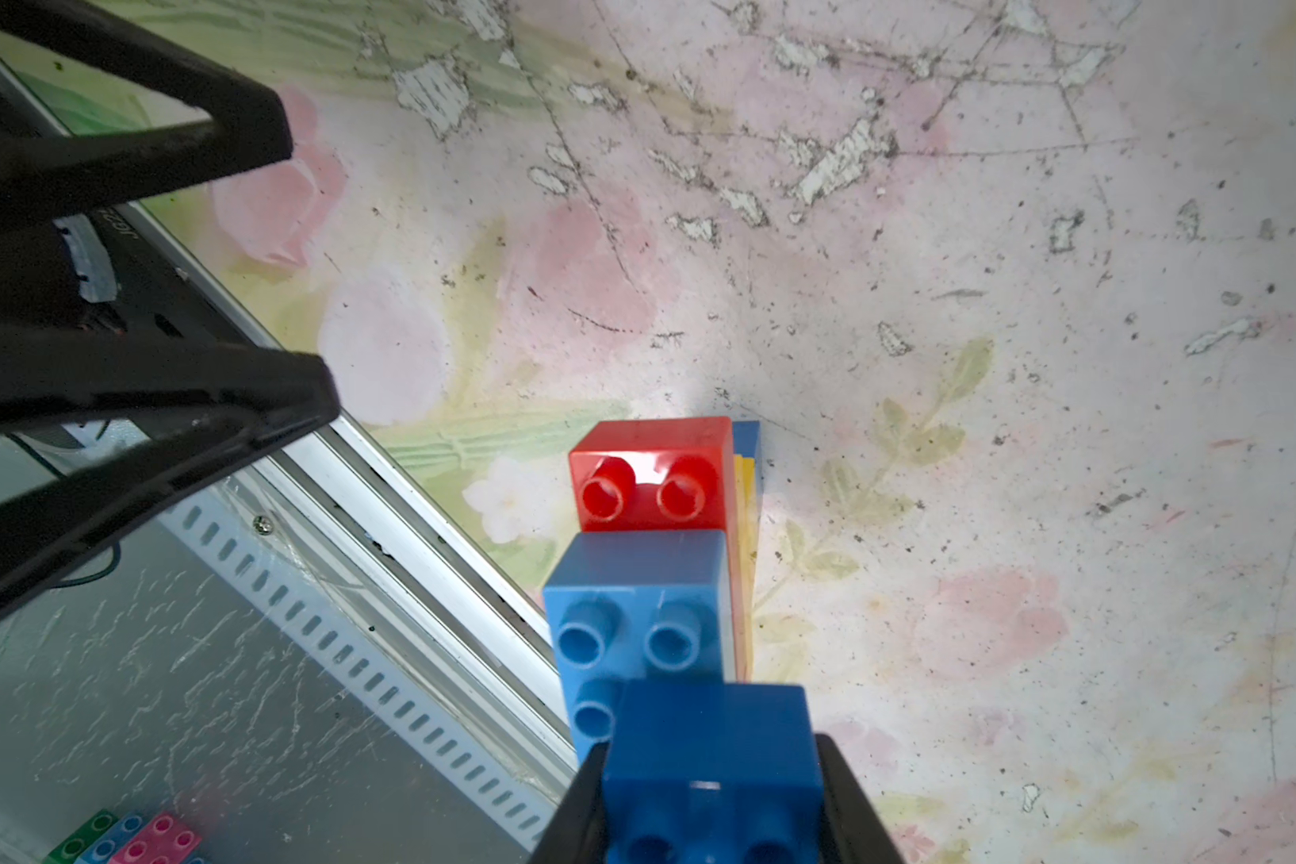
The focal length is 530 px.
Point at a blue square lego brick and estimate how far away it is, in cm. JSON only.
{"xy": [712, 768], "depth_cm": 7.8}
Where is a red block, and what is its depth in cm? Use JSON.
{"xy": [162, 844], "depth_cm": 36.0}
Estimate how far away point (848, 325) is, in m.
0.203
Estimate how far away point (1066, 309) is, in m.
0.191
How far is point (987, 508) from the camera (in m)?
0.221
